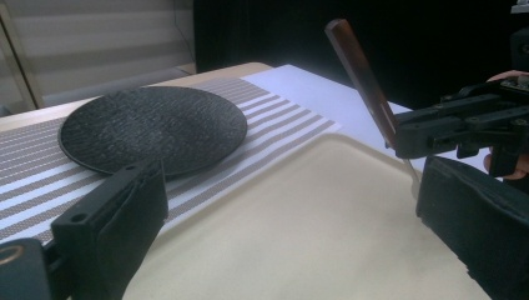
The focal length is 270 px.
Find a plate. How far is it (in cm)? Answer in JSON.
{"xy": [179, 125], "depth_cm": 34.9}
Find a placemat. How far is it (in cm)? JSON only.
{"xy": [45, 181], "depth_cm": 25.5}
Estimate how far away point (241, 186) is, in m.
0.266
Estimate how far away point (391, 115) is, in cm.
17.4
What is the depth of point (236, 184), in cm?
28.4
